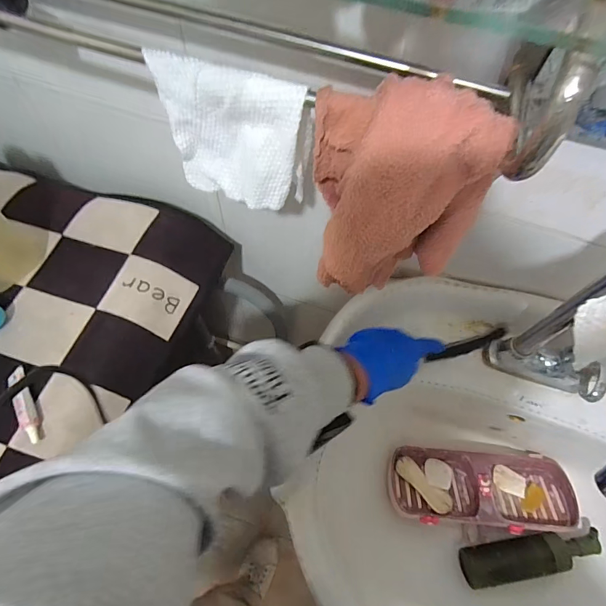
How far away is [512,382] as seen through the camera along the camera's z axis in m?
0.501

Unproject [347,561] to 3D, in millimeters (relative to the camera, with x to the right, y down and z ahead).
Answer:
(52, 307, 449)

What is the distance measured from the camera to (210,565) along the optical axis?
94.2cm

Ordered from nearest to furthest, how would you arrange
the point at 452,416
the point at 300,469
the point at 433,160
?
the point at 433,160
the point at 300,469
the point at 452,416

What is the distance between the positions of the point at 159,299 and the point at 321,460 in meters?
0.284

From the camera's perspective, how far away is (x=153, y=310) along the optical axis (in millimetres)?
467

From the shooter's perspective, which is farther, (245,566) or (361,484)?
(245,566)

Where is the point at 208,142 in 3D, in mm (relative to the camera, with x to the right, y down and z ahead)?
(-78, -133, 313)

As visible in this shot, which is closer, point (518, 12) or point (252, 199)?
point (518, 12)

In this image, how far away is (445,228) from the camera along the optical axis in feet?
0.981

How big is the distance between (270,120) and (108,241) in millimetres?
318

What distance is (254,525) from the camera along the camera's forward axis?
1.020 m

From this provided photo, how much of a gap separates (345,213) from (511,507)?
50.5 centimetres

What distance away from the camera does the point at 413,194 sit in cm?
24.5

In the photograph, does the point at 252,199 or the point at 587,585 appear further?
the point at 587,585

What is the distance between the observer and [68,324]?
1.435 ft

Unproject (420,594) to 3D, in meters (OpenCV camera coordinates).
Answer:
(0.146, 0.363, 0.471)

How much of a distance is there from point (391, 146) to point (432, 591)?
0.535m

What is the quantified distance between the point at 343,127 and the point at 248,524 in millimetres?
1061

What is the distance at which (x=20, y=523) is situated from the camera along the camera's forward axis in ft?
0.510

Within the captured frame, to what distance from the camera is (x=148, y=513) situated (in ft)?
0.558

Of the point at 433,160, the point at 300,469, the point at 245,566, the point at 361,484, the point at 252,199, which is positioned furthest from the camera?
the point at 245,566

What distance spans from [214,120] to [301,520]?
0.425 metres
